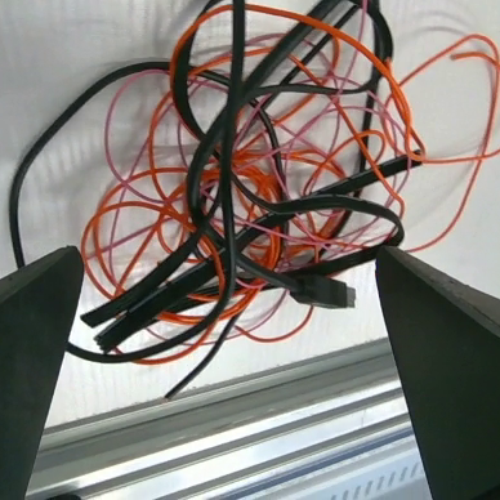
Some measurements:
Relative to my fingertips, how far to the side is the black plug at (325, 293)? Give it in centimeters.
4.7 centimeters to the right, roughly.
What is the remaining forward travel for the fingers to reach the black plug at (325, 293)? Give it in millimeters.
About 38 millimeters, forward only.
